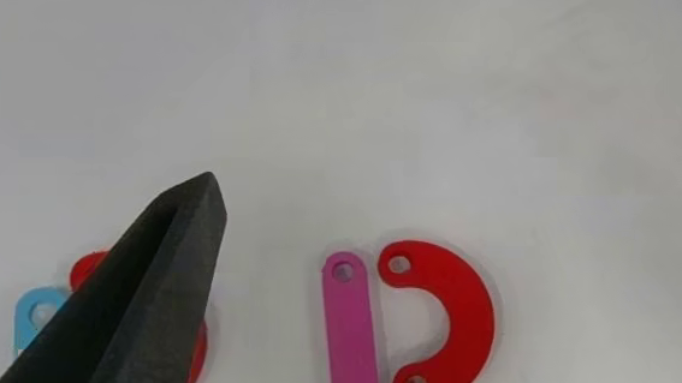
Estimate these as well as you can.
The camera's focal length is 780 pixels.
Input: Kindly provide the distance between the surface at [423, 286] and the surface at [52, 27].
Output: About 20.6 cm.
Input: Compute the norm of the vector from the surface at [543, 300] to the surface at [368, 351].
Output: About 7.6 cm.
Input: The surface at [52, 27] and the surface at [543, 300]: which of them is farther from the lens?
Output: The surface at [52, 27].
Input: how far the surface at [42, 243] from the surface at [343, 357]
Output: About 13.3 cm.
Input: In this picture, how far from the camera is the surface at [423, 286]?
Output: About 32.0 cm.
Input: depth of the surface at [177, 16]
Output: About 37.7 cm.
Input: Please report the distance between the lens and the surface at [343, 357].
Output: About 30.9 cm.
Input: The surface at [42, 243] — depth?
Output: About 34.1 cm.
